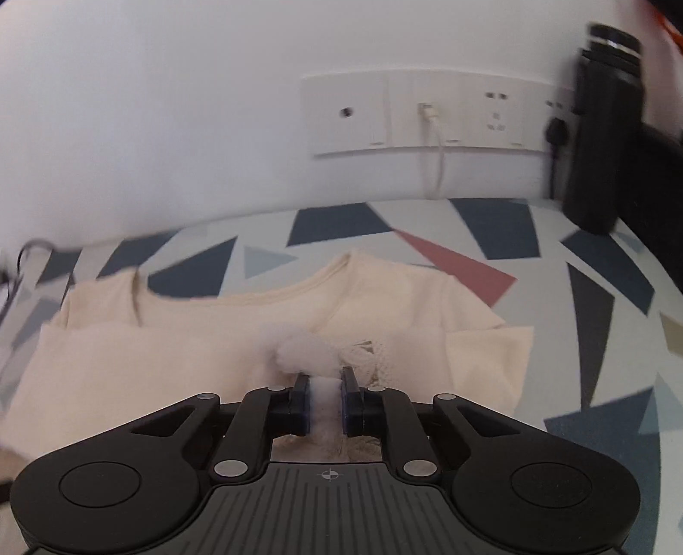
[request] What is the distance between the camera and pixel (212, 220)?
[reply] 0.390 m, roughly.
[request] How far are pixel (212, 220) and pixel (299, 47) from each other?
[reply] Looks like 0.238 m.
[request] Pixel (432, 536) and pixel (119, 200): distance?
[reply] About 0.480 m apart.
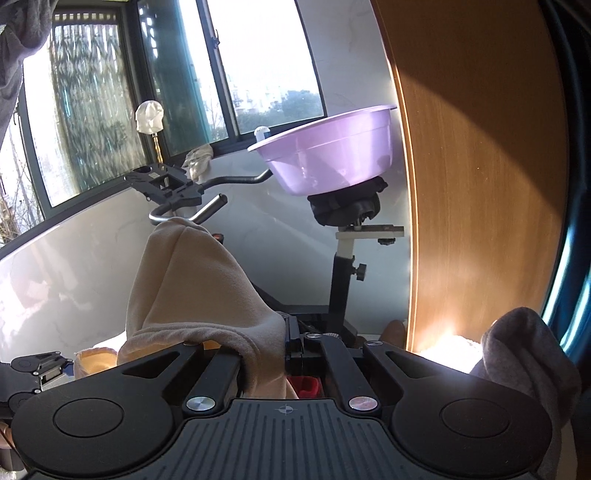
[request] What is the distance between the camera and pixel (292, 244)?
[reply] 1.234 m, roughly.
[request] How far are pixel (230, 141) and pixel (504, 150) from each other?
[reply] Looks like 1.190 m.
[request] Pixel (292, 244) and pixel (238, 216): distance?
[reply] About 0.291 m apart.
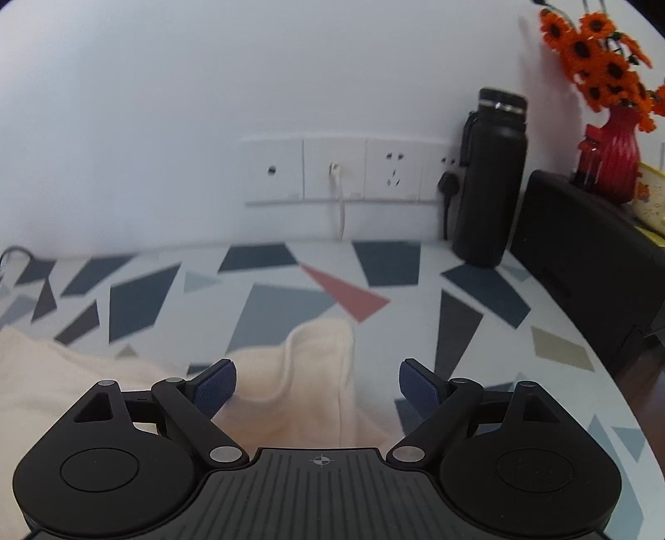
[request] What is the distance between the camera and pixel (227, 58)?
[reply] 0.311 m, roughly.
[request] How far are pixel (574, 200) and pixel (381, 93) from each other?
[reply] Looks like 0.298 m.
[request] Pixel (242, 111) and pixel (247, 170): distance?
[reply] About 0.083 m apart.
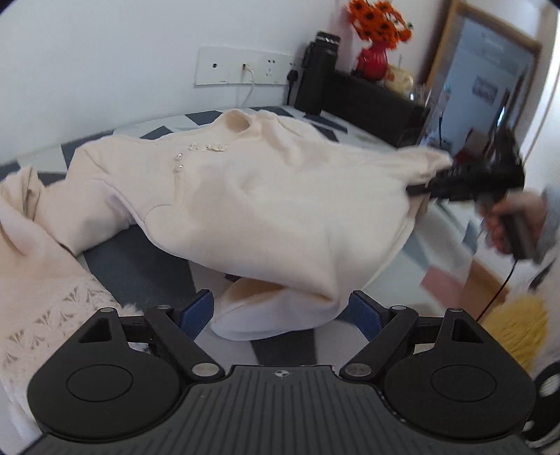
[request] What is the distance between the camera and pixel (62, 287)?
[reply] 0.154 m, roughly.
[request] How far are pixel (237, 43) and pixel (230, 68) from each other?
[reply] Looks like 0.064 m.
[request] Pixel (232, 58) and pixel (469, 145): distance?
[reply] About 2.823 m apart.
